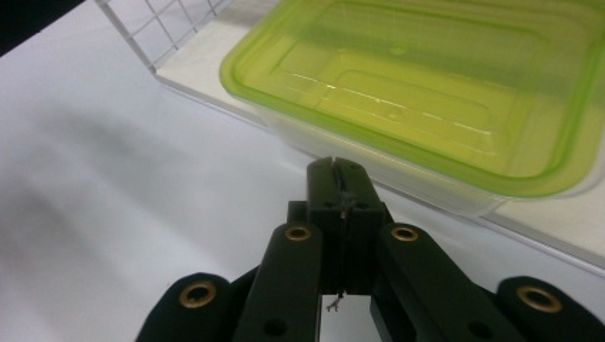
- Determine whether the spot at [149, 90] is positioned at a distance of less than 200 mm from the camera.
- no
- How long would a straight line from the spot at [106, 315] to the green lid near [430, 93] be? Roughly is fine.
- approximately 218 mm
- how far apart the spot at [415, 14] and the spot at [531, 140]
Roughly is fine.
- approximately 122 mm
- Depth to the green lid near [430, 93], please. Roughly is fine.
- approximately 183 mm
- Calculate the distance from the spot at [149, 90] to the spot at [346, 262]. Roughly is fine.
- approximately 247 mm
- I'd like to know which is nearer the camera: the spot at [346, 262] or the spot at [415, 14].
- the spot at [346, 262]
